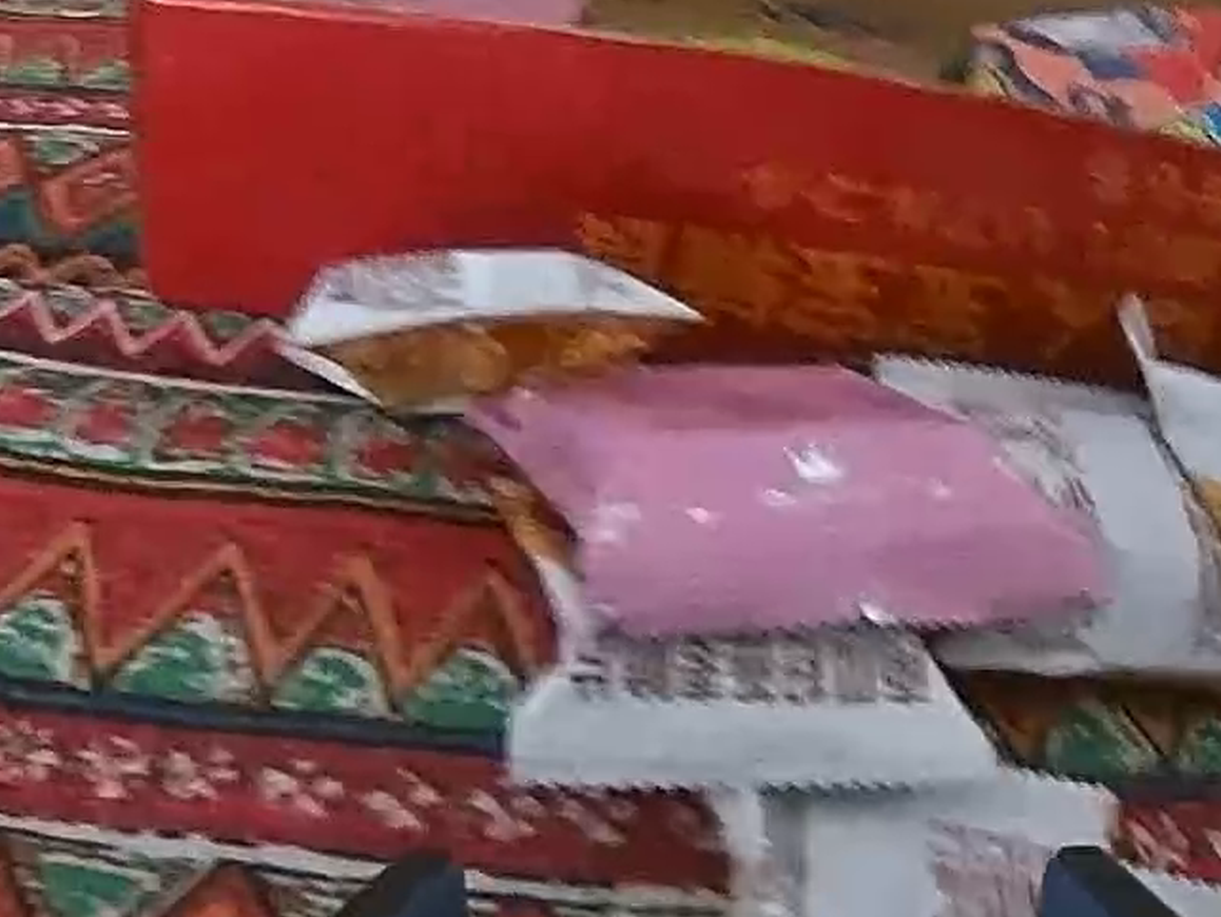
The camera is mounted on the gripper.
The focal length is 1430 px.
Query: If the white snack packet near x=436, y=328 rolls and bumps the pink packet near x=731, y=501, does the pink packet near x=731, y=501 get pushed left or right as the camera sees it?
(A) left
(B) right
Result: (B) right
Query: If you cropped inward from the right edge of this photo, which would be cut off first, the white snack packet near x=436, y=328 or the pink packet near x=731, y=501?
(A) the pink packet
(B) the white snack packet
Result: (A) the pink packet
Query: If paint floods the photo upward from the bottom, does the pink packet near x=731, y=501 stay clear of it longer than the white snack packet near x=436, y=328?
(A) no
(B) yes
Result: (A) no
